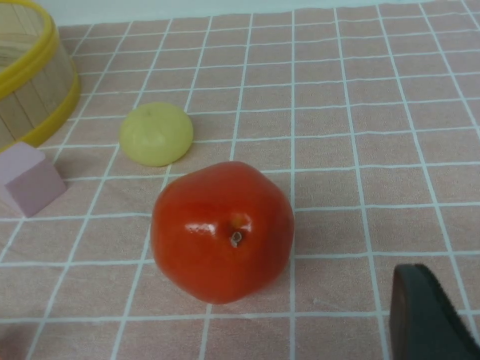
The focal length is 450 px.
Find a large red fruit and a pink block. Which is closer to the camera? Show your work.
Large red fruit: at (221, 235), depth ≈ 21.7 cm
Pink block: at (21, 175), depth ≈ 30.9 cm
Depths: 21.7 < 30.9
Closer: large red fruit
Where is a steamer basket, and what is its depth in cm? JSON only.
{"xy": [13, 78], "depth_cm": 35.2}
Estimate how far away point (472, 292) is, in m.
0.262
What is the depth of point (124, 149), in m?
0.348
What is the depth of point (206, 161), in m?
0.359
